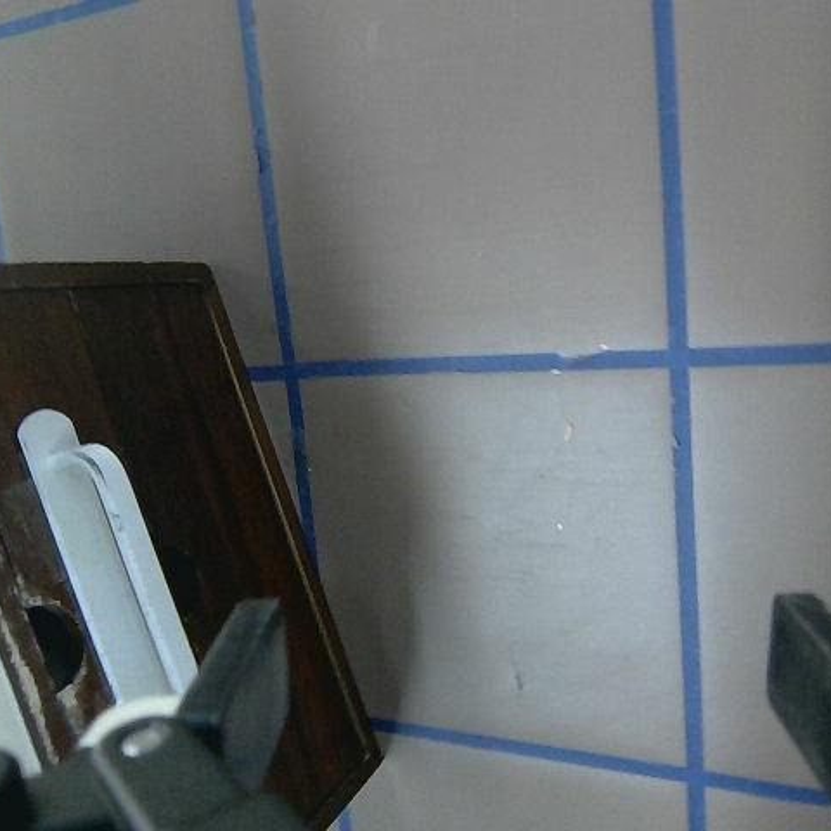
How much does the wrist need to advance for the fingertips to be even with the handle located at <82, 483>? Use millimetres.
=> ~203 mm
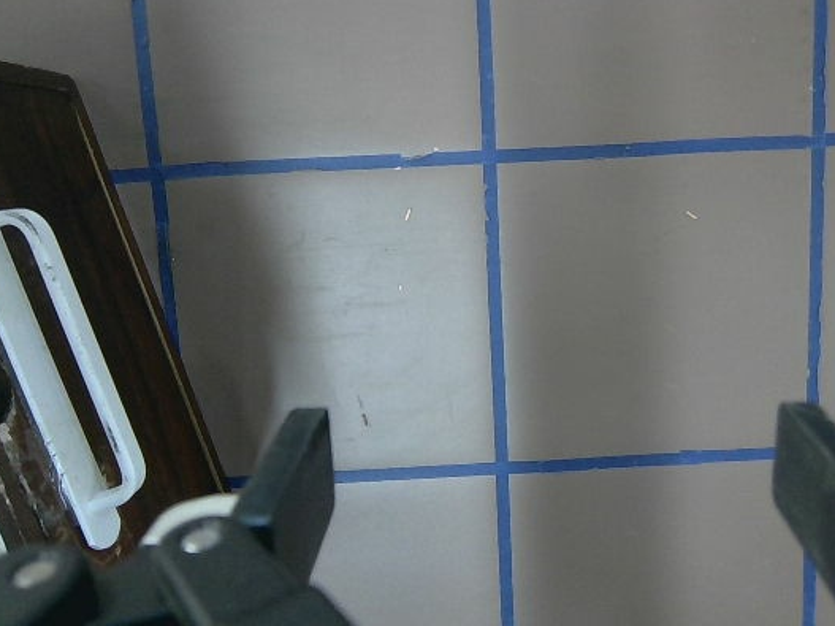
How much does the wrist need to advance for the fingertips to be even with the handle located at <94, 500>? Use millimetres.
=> ~196 mm
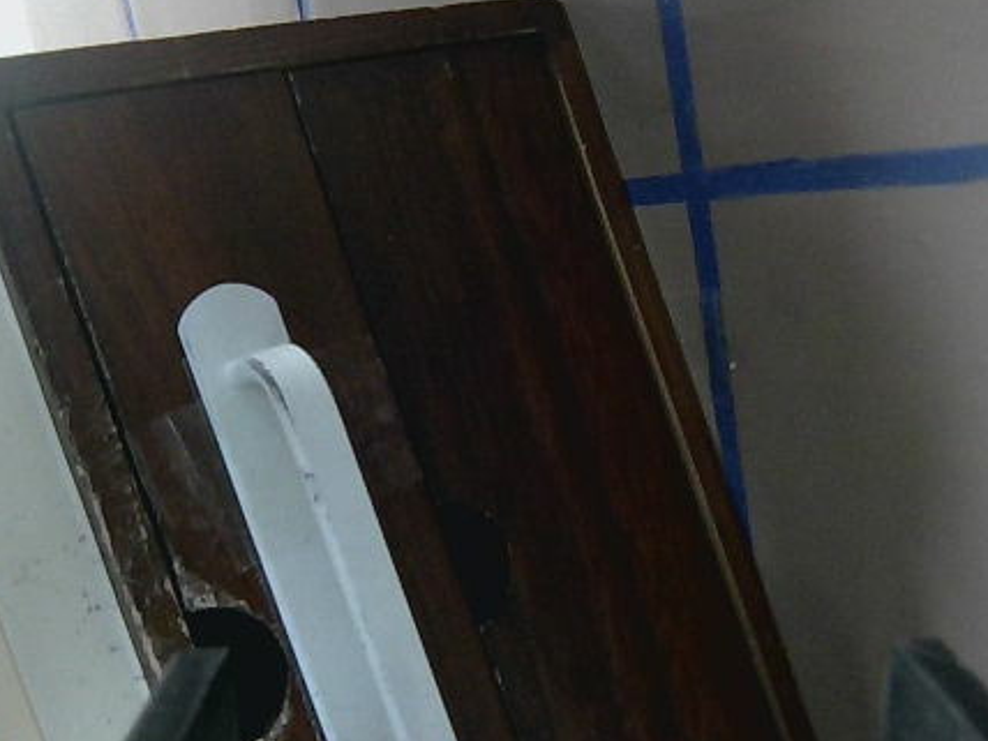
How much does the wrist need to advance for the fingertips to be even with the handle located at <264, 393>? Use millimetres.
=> ~132 mm
